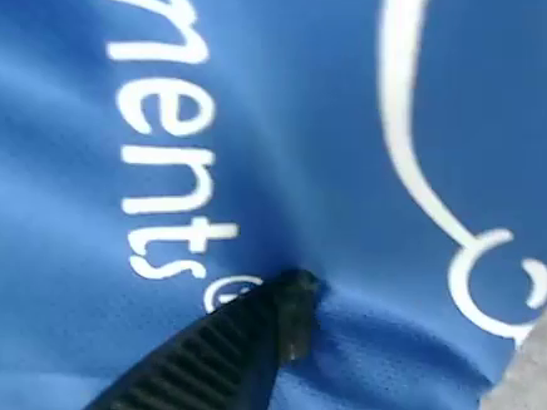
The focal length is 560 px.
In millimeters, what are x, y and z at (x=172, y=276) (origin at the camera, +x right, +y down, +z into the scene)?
(-23, 17, 136)

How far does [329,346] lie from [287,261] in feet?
0.079

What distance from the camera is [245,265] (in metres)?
0.133

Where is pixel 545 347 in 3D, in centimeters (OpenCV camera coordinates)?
(6.6, 3.5, 13.3)

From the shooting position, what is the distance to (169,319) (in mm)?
142

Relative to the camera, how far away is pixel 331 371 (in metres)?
0.140

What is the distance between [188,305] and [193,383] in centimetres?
4.4

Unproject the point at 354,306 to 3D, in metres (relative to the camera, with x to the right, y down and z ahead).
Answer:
(0.019, 0.024, 0.131)

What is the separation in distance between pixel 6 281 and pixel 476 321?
10.7 centimetres

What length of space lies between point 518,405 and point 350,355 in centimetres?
5.0

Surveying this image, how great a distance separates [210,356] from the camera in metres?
0.102

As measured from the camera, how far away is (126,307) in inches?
5.53

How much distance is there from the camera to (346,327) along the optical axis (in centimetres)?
13.4

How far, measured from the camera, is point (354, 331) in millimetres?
134

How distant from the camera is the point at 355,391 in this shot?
14.2cm

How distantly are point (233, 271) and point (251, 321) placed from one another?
2.3 cm

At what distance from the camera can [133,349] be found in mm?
146
